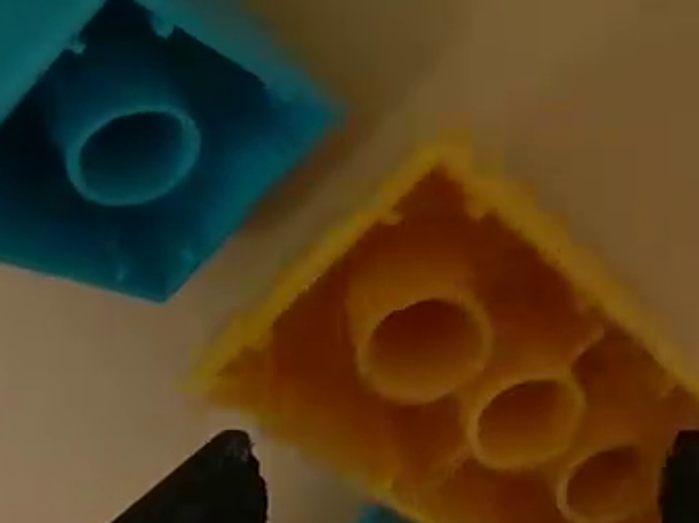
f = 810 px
If I stand where the camera is, which way do I move my hand to go from the yellow hollow block at (445, 352) to the cyan block at (81, 110), left or right?
=> left
To slide the cyan block at (81, 110) toward the yellow hollow block at (445, 352), which way do I push it, left or right, from the camera's view?
=> right
Reading the picture as a north-up map, is the yellow hollow block at (445, 352) further north than the cyan block at (81, 110)?
=> no
